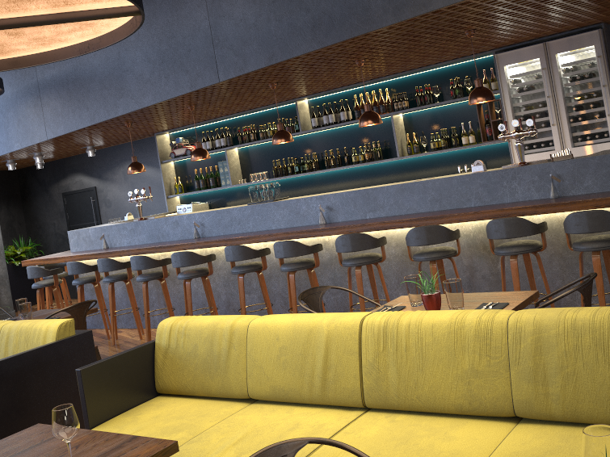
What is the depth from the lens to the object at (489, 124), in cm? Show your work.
Opposite edges: (485, 111), (490, 140)
Physical span across the view ≈ 35.8 cm
Span in the image = √((490 - 485)² + (140 - 111)²) = 29 px
Focal length ≈ 720 px
Depth = focal length × physical span / span in the image = 720 × 35.8 / 29 = 888.8 cm
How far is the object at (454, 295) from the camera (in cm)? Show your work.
Opposite edges: (451, 278), (456, 309)
Physical span across the view ≈ 17.2 cm
Span in the image = √((456 - 451)² + (309 - 278)²) = 31 px
Depth = focal length × physical span / span in the image = 720 × 17.2 / 31 = 399.5 cm
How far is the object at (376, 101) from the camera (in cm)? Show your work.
Opposite edges: (376, 92), (378, 115)
Physical span across the view ≈ 30.7 cm
Span in the image = √((378 - 376)² + (115 - 92)²) = 23 px
Depth = focal length × physical span / span in the image = 720 × 30.7 / 23 = 961.0 cm
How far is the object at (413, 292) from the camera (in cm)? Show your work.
Opposite edges: (409, 275), (415, 307)
Physical span across the view ≈ 19.6 cm
Span in the image = √((415 - 409)² + (307 - 275)²) = 33 px
Depth = focal length × physical span / span in the image = 720 × 19.6 / 33 = 427.6 cm
